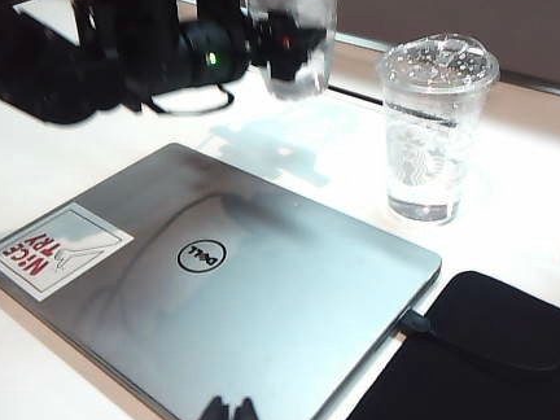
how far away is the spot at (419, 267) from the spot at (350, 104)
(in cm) 32.1 cm
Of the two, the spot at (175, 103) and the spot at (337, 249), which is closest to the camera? the spot at (337, 249)
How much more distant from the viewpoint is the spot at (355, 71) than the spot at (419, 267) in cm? 34.3 cm
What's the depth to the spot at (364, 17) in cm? 83.4 cm
